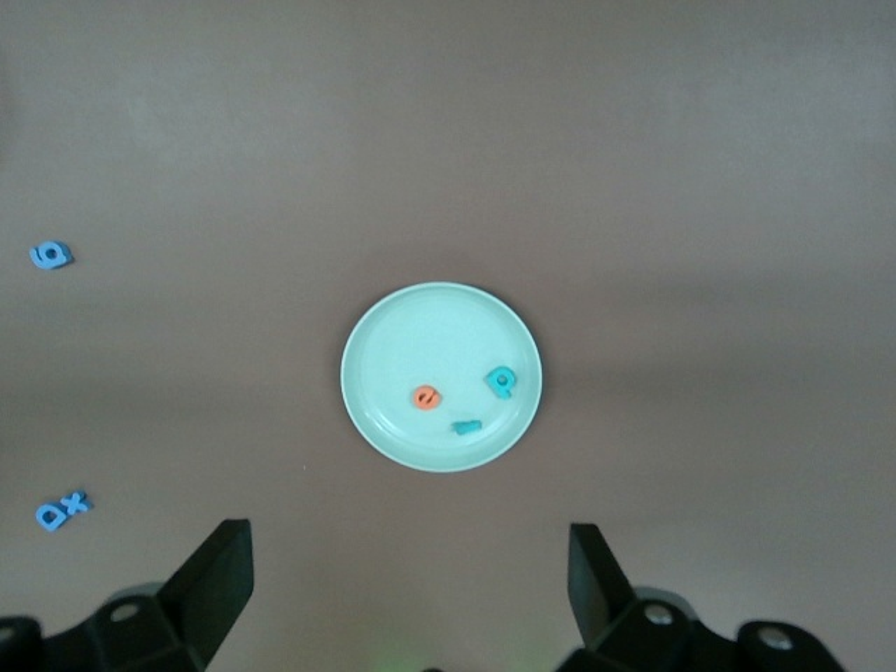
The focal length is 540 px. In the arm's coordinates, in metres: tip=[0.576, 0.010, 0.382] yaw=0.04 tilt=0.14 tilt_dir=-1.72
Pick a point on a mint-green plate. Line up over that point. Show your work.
Mint-green plate: at (440, 335)
Going straight down, the gripper lands at: (446, 302)
Gap right in the image ≈ -0.006 m
Gap up in the image ≈ -0.035 m
Image right, in the arm's axes = (cos(yaw), sin(yaw)) = (cos(0.04), sin(0.04)) = (0.999, 0.040)
Image up, in the arm's axes = (-sin(yaw), cos(yaw)) = (-0.040, 0.999)
Move = gap right × image right + gap up × image up = -0.006 × (0.999, 0.040) + (-0.035) × (-0.040, 0.999) = (-0.005, -0.035) m
Target = tip + move = (0.576, 0.010) + (-0.005, -0.035) = (0.571, -0.025) m
Distance to move = √((-0.005)² + (-0.035)²) = 0.035 m
Lined up to begin with (within 0.02 m)? 0.035 ≥ 0.02, so no
